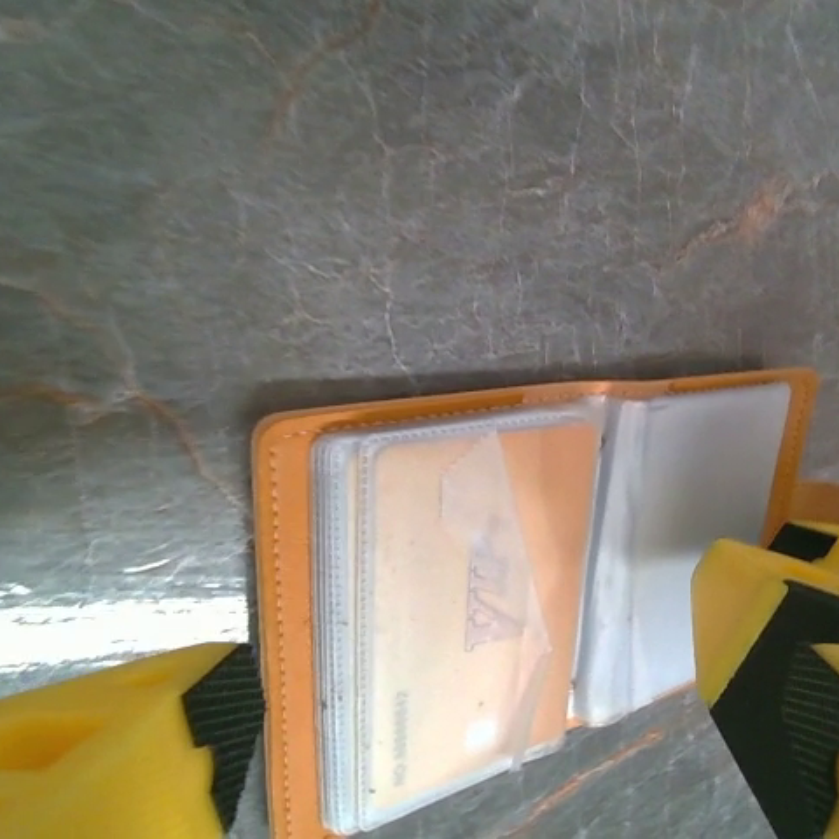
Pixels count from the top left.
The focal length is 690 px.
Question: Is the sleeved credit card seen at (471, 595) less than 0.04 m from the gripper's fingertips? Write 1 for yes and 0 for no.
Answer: 0

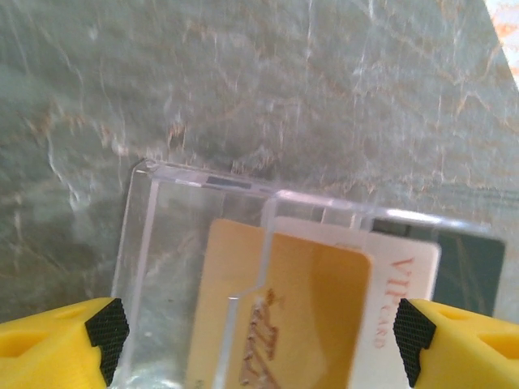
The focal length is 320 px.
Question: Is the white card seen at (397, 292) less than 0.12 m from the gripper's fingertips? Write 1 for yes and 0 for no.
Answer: 1

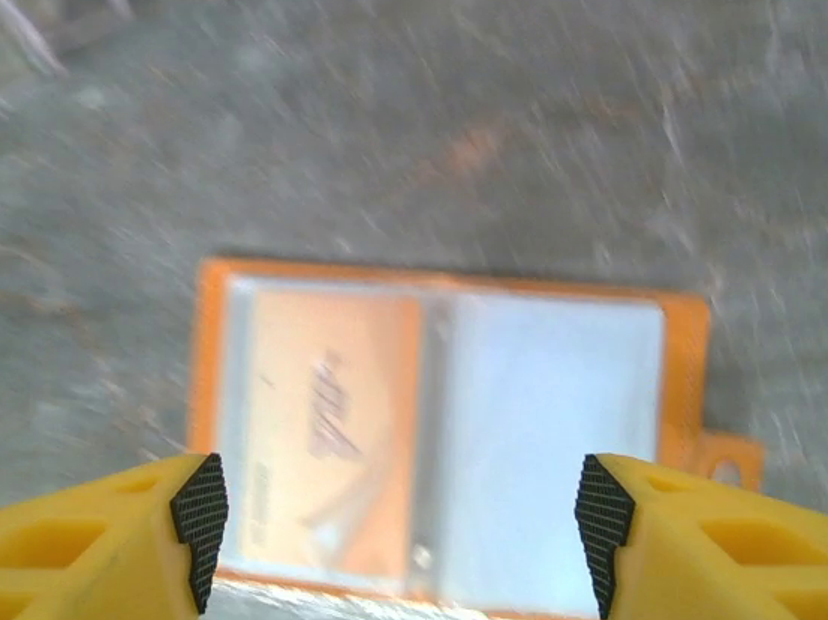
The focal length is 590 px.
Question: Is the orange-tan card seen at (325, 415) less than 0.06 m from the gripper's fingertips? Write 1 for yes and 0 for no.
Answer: 0

